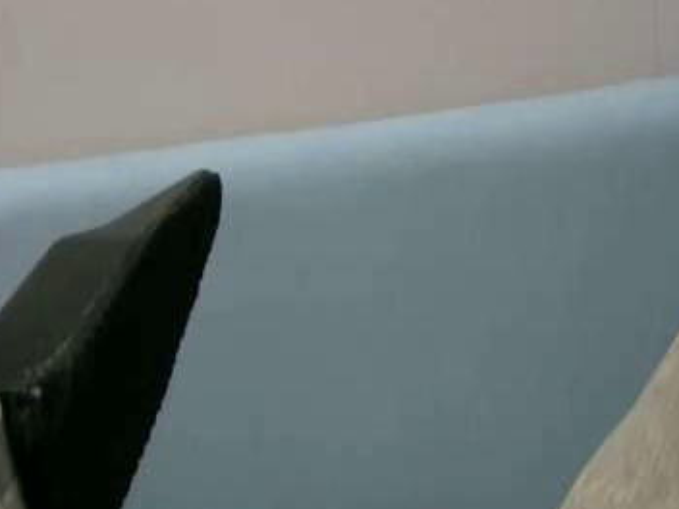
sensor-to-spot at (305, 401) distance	761 mm
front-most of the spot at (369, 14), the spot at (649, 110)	the spot at (649, 110)
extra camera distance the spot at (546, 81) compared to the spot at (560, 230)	103 mm
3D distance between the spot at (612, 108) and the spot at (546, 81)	138 mm
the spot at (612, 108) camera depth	623 mm
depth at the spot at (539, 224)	652 mm
